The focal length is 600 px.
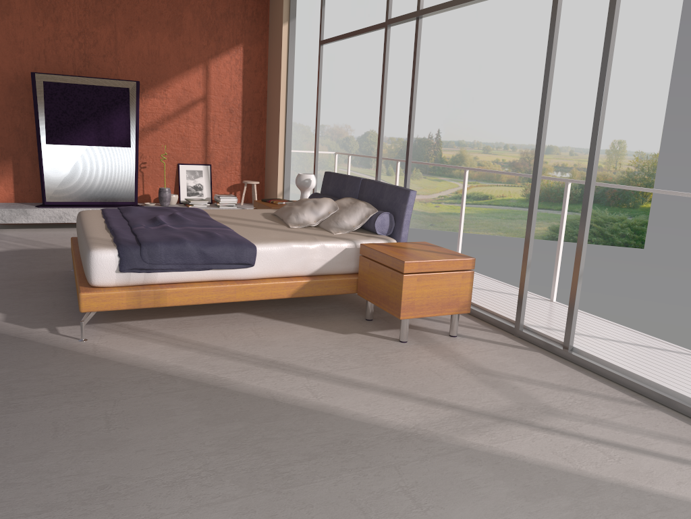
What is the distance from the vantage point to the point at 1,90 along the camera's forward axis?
725cm

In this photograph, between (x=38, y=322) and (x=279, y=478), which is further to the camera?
(x=38, y=322)

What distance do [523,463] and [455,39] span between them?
2314 cm

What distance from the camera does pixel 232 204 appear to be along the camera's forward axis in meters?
8.20

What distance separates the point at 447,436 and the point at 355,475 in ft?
1.85

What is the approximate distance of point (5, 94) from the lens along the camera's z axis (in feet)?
23.8

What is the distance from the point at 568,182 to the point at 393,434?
114 inches

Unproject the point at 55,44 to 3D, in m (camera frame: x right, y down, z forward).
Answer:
(-3.58, -2.65, 7.39)

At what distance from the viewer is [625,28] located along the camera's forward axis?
861 inches

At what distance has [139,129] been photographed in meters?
8.00

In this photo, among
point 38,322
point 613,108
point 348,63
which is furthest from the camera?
point 348,63

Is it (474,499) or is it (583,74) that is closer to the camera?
(474,499)

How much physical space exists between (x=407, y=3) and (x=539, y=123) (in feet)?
71.1

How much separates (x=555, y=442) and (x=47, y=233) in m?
6.36

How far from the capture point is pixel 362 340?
398cm

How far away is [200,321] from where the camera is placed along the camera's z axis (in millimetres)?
4192

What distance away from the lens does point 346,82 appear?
24.7 m

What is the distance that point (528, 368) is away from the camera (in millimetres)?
3648

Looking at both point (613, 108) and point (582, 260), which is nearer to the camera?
point (582, 260)

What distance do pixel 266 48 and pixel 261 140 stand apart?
50.2 inches

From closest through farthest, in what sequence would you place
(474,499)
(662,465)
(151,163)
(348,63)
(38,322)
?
(474,499) < (662,465) < (38,322) < (151,163) < (348,63)

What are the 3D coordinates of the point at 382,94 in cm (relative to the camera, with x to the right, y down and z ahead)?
(36, -161, 582)

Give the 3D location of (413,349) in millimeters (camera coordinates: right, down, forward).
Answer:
(438, 582, 3866)
